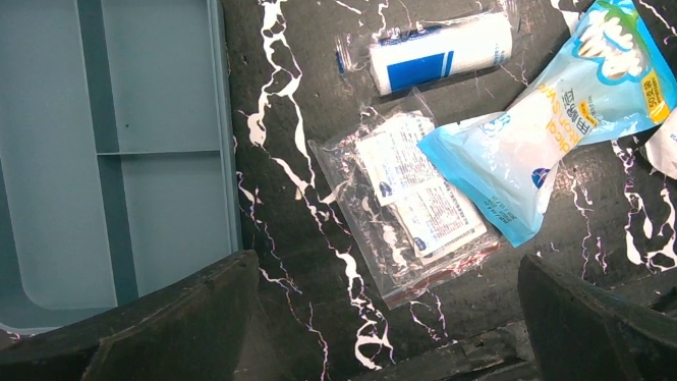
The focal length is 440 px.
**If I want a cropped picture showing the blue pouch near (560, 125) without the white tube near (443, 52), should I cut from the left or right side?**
Left.

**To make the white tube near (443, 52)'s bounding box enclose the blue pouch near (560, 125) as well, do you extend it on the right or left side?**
Right.

